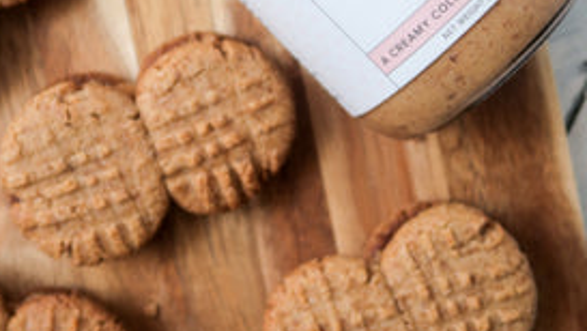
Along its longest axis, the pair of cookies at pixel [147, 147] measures 87 millimeters.
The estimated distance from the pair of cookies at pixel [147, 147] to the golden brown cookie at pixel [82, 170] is 20 millimeters.
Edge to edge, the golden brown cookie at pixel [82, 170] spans 44 millimeters.
